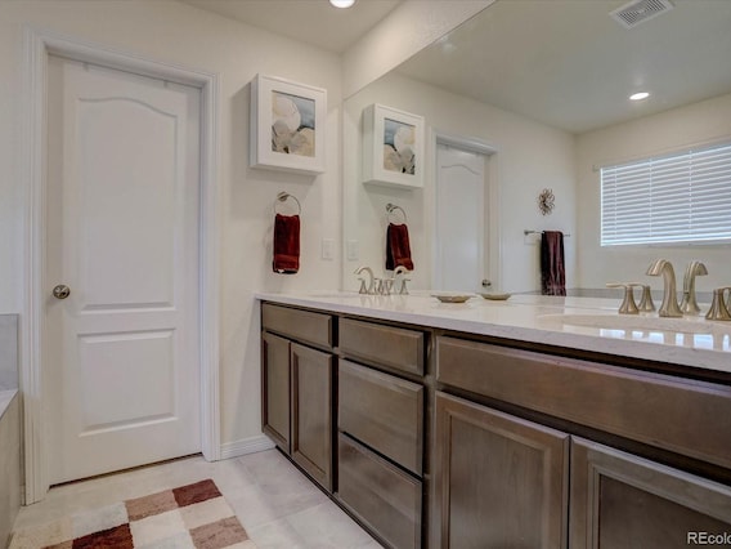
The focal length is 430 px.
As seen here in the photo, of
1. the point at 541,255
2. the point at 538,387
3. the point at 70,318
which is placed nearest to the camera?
the point at 538,387

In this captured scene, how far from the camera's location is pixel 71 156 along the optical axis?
6.39 feet

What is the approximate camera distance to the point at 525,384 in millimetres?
938

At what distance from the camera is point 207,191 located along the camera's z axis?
219 cm

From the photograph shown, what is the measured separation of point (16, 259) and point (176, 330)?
743 mm

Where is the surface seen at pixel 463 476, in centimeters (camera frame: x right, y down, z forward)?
(25, 51, 109)

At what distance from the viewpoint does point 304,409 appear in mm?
1867

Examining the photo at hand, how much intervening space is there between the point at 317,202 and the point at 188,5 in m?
1.18

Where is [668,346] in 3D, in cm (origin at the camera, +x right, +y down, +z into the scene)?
(50, 12, 71)

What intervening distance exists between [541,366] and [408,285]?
1.36 meters

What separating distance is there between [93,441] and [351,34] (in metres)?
2.50

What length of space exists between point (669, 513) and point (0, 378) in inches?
88.9

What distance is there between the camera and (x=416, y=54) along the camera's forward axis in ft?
6.90

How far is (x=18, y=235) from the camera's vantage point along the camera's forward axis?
5.80ft

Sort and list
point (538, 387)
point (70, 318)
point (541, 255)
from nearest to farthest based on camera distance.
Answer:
1. point (538, 387)
2. point (541, 255)
3. point (70, 318)

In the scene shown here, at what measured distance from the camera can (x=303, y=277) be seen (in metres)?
2.49

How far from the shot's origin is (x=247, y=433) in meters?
2.33

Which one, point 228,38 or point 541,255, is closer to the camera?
point 541,255

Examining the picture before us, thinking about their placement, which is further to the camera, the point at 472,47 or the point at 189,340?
the point at 189,340

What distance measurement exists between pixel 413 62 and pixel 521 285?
124cm

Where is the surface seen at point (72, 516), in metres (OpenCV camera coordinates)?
(-1.17, 0.96, 1.69)

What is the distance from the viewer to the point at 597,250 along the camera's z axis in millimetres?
1455
